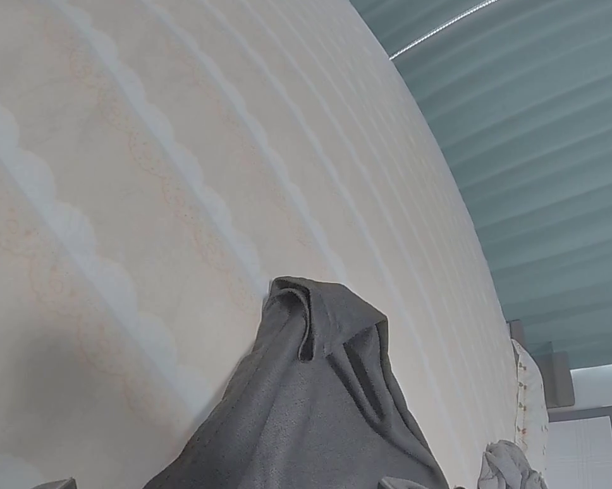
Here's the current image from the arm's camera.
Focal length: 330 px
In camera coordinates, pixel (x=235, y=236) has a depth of 18.0 centimeters.
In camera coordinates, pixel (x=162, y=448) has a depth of 10.3 centimeters.
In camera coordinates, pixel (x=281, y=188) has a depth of 23.3 centimeters.
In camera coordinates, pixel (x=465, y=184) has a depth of 139.1 centimeters.
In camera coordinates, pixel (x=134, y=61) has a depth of 17.0 centimeters.
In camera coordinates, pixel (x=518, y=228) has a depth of 136.8 centimeters.
